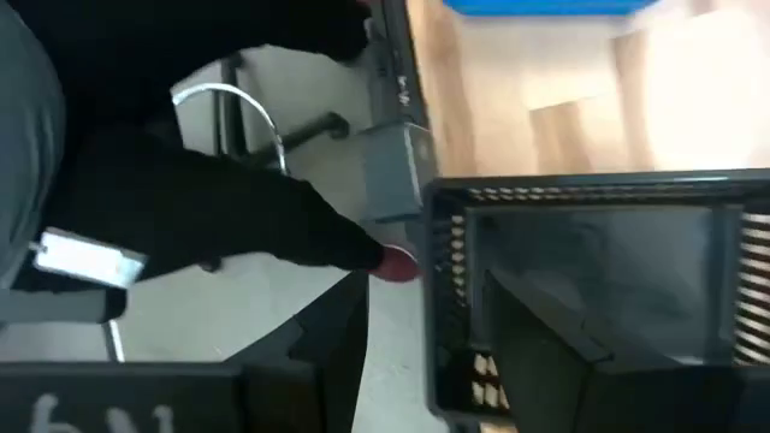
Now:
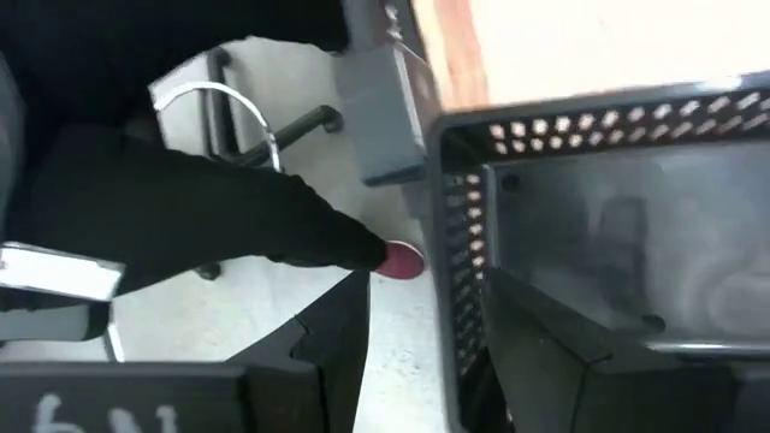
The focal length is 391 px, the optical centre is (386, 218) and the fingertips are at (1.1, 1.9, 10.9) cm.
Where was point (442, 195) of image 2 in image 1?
[431, 234]
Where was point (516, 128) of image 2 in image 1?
[495, 190]
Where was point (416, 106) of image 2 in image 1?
[417, 169]
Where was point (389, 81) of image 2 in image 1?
[396, 150]
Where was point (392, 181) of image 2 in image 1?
[394, 220]
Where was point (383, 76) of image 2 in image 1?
[392, 146]
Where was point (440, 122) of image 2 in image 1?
[435, 183]
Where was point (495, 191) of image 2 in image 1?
[474, 227]
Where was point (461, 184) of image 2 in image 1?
[447, 224]
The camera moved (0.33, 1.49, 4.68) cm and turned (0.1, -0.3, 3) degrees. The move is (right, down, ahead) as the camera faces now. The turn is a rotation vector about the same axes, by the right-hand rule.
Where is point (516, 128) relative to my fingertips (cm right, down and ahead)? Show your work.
In image 1: (495, 190)
Lens distortion: small
With the camera's turn undone = (495, 190) rotated by (-0.1, 0.3, -3) degrees = (496, 185)
Disparity in y = 185 - 128 = 57 px
Pixels from centre = 185 - 218 = -33 px
Depth = (focal length · move down - pixels from centre · move ahead) / disparity = (391 · 1.49 - (-33) · 4.68) / 57 = (582.59 - (-154.44)) / 57 = 737.03 / 57 = 12.9 cm
Right of the camera = (x - centre x) · depth / focal length = (516 - 386) · 12.9 / 391 = 4.3 cm
Down from the camera = (y - centre y) · depth / focal length = (128 - 218) · 12.9 / 391 = -3.0 cm
From the fingertips = (right, down, depth) - fingertips = (4.3, -3.0, 12.9) - (1.1, 1.9, 10.9) = (3.2, -4.9, 2.0) cm
Between the fingers? no
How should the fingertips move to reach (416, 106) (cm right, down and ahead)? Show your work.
In image 1: (417, 169)
Lens distortion: small
With the camera's turn undone = (417, 169) rotated by (-0.1, 0.3, -3) degrees = (416, 168)
Disparity in y = 168 - 106 = 62 px
Pixels from centre = 168 - 218 = -50 px
Depth = (focal length · move down - pixels from centre · move ahead) / disparity = (391 · 1.49 - (-50) · 4.68) / 62 = (582.59 - (-234)) / 62 = 816.59 / 62 = 13.2 cm
Right of the camera = (x - centre x) · depth / focal length = (416 - 386) · 13.2 / 391 = 1.0 cm
Down from the camera = (y - centre y) · depth / focal length = (106 - 218) · 13.2 / 391 = -3.8 cm
From the fingertips = (right, down, depth) - fingertips = (1.0, -3.8, 13.2) - (1.1, 1.9, 10.9) = (-0.1, -5.7, 2.3) cm
Between the fingers? no
